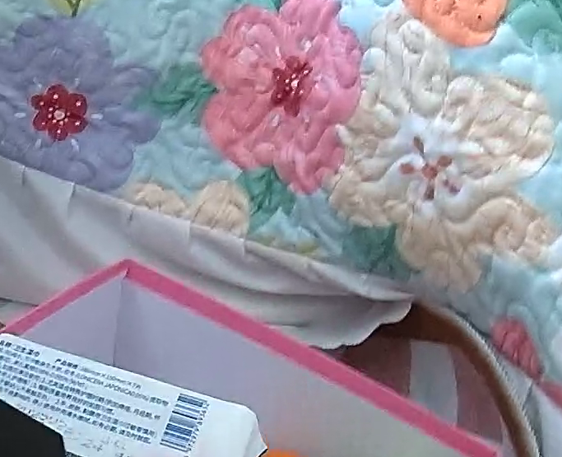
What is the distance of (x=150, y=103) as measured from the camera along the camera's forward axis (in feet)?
1.558

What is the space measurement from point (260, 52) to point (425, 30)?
0.159 meters

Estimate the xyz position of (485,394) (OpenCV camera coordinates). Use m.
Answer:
(0.145, 0.105, 0.397)

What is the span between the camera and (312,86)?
0.429 m

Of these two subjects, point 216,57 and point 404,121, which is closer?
point 404,121

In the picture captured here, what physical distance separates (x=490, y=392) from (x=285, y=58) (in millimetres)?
273

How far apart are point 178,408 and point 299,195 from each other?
12.95 inches

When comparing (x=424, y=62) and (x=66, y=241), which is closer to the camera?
(x=424, y=62)

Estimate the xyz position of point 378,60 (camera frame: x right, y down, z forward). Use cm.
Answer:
(6.3, -10.4, 36.7)

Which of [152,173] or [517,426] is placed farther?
[152,173]

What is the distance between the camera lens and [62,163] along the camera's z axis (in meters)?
0.476

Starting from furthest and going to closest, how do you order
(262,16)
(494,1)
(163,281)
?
(262,16) > (163,281) > (494,1)

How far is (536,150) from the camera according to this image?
0.317 m

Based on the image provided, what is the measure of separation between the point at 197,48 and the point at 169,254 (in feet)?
0.557

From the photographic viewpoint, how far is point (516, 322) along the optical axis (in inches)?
14.10

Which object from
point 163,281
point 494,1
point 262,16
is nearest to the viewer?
point 494,1

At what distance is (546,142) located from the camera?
31.4cm

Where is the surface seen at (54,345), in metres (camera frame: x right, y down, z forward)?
(-0.144, 0.073, 0.368)

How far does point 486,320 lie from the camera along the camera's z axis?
386 mm

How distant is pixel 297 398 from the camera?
390mm

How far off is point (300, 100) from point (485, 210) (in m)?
0.158

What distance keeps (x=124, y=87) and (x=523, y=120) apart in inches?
11.66

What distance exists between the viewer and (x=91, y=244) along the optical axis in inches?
19.15
